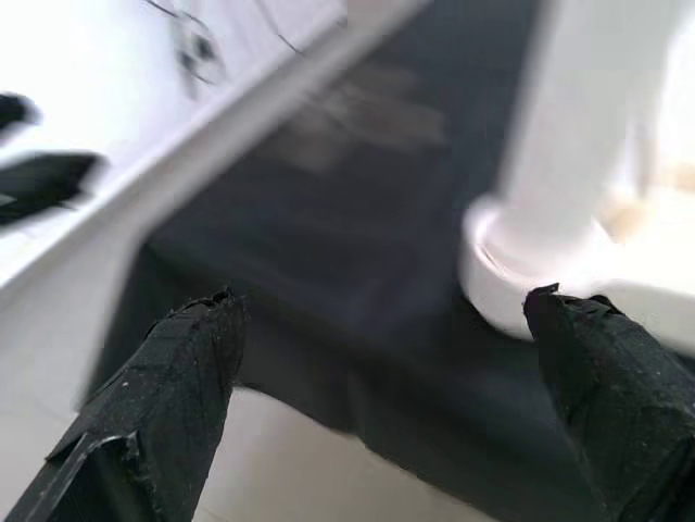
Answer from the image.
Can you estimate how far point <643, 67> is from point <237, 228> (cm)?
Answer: approximately 20.0 cm
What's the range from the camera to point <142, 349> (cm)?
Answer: approximately 7.5 cm
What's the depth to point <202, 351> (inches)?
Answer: approximately 3.1 in
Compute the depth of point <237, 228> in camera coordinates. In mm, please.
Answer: approximately 254 mm
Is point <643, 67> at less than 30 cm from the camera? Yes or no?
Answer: yes
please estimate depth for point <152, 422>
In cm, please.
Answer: approximately 6.2 cm
